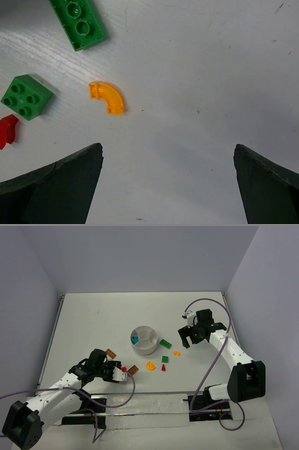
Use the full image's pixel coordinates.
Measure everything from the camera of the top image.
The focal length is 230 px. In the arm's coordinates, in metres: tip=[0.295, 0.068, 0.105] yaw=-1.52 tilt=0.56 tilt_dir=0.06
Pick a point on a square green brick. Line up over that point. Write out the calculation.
Square green brick: at (26, 97)
Going straight down, the gripper lands at: (172, 109)
Gap right in the picture ≈ -0.138 m
Gap up in the picture ≈ 0.018 m
Picture right, in the arm's axes = (cos(yaw), sin(yaw)) = (cos(-1.52), sin(-1.52)) = (0.051, -0.999)
Picture up, in the arm's axes = (-sin(yaw), cos(yaw)) = (0.999, 0.051)
Move = gap right × picture right + gap up × picture up = -0.138 × (0.051, -0.999) + 0.018 × (0.999, 0.051) = (0.011, 0.139) m
New position = tip + move = (0.295, 0.068) + (0.011, 0.139) = (0.306, 0.207) m
Length of the move = √(0.011² + 0.139²) = 0.139 m
Lined up already (within 0.02 m)? 0.139 ≥ 0.02, so no
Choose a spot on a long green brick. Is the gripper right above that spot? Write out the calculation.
Long green brick: at (74, 13)
Going straight down, the gripper lands at: (172, 109)
Gap right in the picture ≈ -0.087 m
Gap up in the picture ≈ 0.092 m
Picture right, in the arm's axes = (cos(yaw), sin(yaw)) = (cos(-1.52), sin(-1.52)) = (0.051, -0.999)
Picture up, in the arm's axes = (-sin(yaw), cos(yaw)) = (0.999, 0.051)
Move = gap right × picture right + gap up × picture up = -0.087 × (0.051, -0.999) + 0.092 × (0.999, 0.051) = (0.087, 0.092) m
New position = tip + move = (0.295, 0.068) + (0.087, 0.092) = (0.382, 0.160) m
Length of the move = √(0.087² + 0.092²) = 0.127 m
Lined up (within 0.02 m)? 0.127 ≥ 0.02, so no
